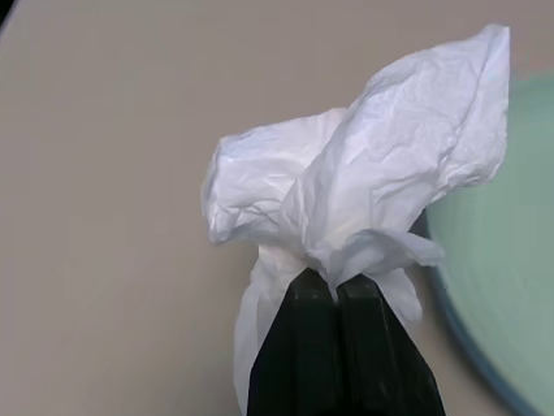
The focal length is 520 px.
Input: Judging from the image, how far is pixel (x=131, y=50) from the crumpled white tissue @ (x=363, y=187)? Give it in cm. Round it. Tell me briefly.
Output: A straight line from pixel (x=131, y=50) to the crumpled white tissue @ (x=363, y=187) would be 26 centimetres long.
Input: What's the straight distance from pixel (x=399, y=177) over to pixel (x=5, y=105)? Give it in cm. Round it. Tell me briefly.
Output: From pixel (x=399, y=177) to pixel (x=5, y=105) it is 27 centimetres.
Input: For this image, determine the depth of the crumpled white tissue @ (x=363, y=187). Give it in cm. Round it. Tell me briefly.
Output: The distance from the camera to the crumpled white tissue @ (x=363, y=187) is 10 centimetres.
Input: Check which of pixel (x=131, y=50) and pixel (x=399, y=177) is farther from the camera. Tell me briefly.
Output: Of the two, pixel (x=131, y=50) and pixel (x=399, y=177), the farther is pixel (x=131, y=50).
